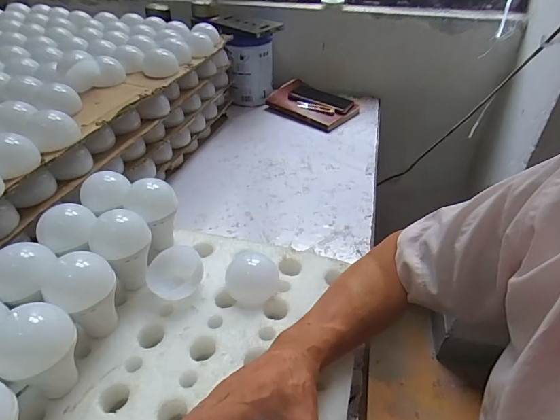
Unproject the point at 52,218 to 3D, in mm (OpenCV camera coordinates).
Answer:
(-267, 10, 457)

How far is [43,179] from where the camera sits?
0.517m

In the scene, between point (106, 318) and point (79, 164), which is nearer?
point (106, 318)

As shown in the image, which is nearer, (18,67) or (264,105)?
(18,67)

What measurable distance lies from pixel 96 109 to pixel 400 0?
0.834 m

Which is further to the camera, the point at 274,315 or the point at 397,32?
the point at 397,32

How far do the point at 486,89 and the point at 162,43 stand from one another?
31.85 inches

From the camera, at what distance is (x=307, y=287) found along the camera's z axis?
493mm

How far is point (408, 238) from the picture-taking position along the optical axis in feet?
1.432

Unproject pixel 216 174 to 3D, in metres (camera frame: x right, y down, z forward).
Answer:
(-0.131, -0.074, 0.803)

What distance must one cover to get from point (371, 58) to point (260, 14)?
31.6 centimetres

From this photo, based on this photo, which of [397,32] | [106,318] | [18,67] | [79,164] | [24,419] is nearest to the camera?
[24,419]

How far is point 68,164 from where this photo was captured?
0.556 metres

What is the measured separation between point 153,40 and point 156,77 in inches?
4.98

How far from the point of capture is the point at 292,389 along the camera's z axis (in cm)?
31.9

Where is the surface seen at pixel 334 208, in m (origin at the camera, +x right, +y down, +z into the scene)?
(0.102, -0.003, 0.724)

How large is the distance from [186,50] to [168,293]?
0.542 m

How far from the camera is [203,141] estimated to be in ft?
2.980

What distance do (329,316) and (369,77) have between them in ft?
2.800

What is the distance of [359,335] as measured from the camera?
397 millimetres

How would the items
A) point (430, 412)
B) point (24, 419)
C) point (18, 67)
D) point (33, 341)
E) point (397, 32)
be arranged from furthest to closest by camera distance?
point (430, 412) > point (397, 32) > point (18, 67) > point (24, 419) > point (33, 341)

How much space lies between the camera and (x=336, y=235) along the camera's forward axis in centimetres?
66.7

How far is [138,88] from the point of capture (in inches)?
27.20
